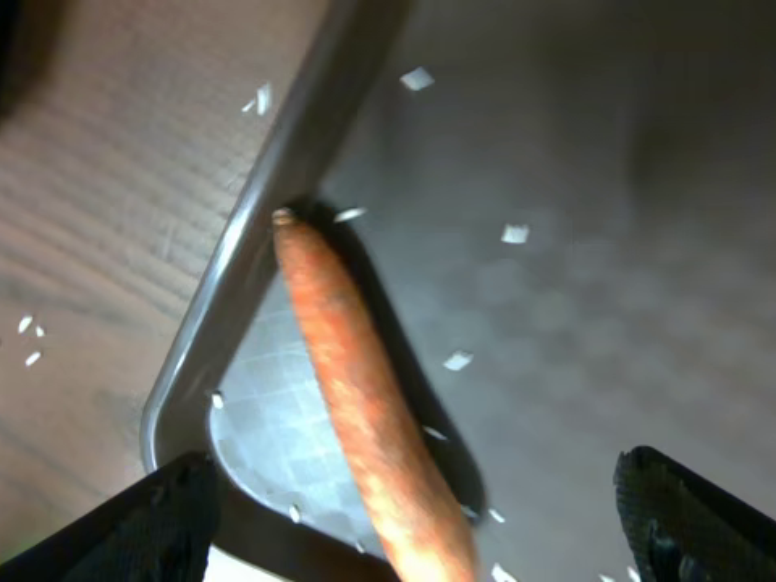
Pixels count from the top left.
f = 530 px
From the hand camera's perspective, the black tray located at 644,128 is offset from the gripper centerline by 51 millimeters up.
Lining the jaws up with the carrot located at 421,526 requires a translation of 3 millimeters right and 53 millimeters down.
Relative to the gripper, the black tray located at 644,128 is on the right.
